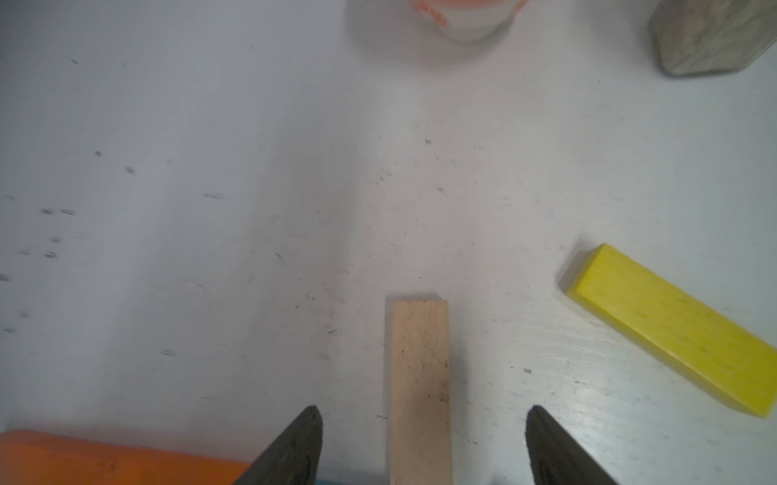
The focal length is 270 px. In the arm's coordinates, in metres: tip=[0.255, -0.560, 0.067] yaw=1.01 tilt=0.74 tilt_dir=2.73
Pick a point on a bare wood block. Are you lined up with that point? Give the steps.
Bare wood block: pixel (420, 357)
Going straight down, the gripper lands at: (424, 389)
Error right in the picture ≈ -0.001 m
Error up in the picture ≈ 0.015 m
Picture right, in the arm's axes = (cos(yaw), sin(yaw)) = (cos(1.01), sin(1.01)) = (0.532, 0.847)
Picture up, in the arm's axes = (-sin(yaw), cos(yaw)) = (-0.847, 0.532)
Move = error right * picture right + error up * picture up = -0.001 * (0.532, 0.847) + 0.015 * (-0.847, 0.532) = (-0.013, 0.007) m
New position = tip + move = (0.255, -0.560) + (-0.013, 0.007) = (0.242, -0.553) m
Length of the move = sqrt((-0.013)^2 + 0.007^2) = 0.015 m
Lined up (within 0.02 m)? 0.015 < 0.02, so yes
